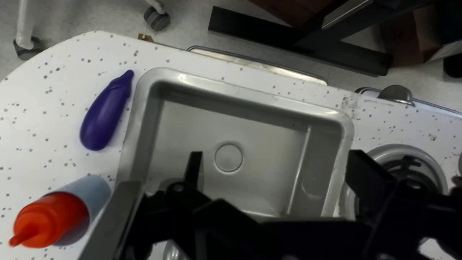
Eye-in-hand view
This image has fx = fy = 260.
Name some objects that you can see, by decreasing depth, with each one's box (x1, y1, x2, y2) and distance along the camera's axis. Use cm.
- cardboard box: [380, 5, 443, 67]; 79.0 cm
- black caster wheel: [144, 6, 171, 31]; 74.1 cm
- black metal stand: [208, 0, 434, 76]; 73.2 cm
- black caster wheel: [13, 36, 45, 61]; 72.3 cm
- metal sink: [117, 68, 354, 218]; 36.3 cm
- stove burner: [355, 155, 439, 224]; 31.5 cm
- purple toy eggplant: [80, 70, 134, 151]; 25.6 cm
- orange squeeze bottle: [9, 192, 89, 248]; 19.7 cm

